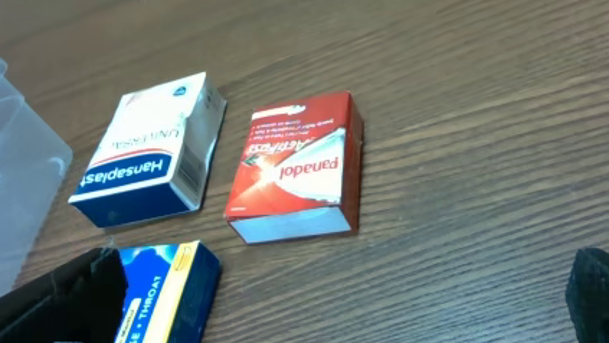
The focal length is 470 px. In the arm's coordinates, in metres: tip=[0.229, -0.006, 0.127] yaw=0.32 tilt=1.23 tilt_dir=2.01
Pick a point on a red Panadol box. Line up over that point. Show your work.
Red Panadol box: pixel (294, 196)
Going straight down, the gripper lands: below the image
Error right in the image ≈ -0.062 m
Error up in the image ≈ 0.102 m
Image right, in the arm's axes = (cos(yaw), sin(yaw)) = (cos(0.32), sin(0.32)) = (0.949, 0.315)
Image up, in the arm's axes = (-sin(yaw), cos(yaw)) = (-0.315, 0.949)
Move = error right × image right + error up × image up = -0.062 × (0.949, 0.315) + 0.102 × (-0.315, 0.949) = (-0.091, 0.077) m
New position = tip + move = (0.229, -0.006) + (-0.091, 0.077) = (0.138, 0.071) m
Length of the move = √((-0.091)² + 0.077²) = 0.119 m
Already lined up (within 0.02 m)? 0.119 ≥ 0.02, so no
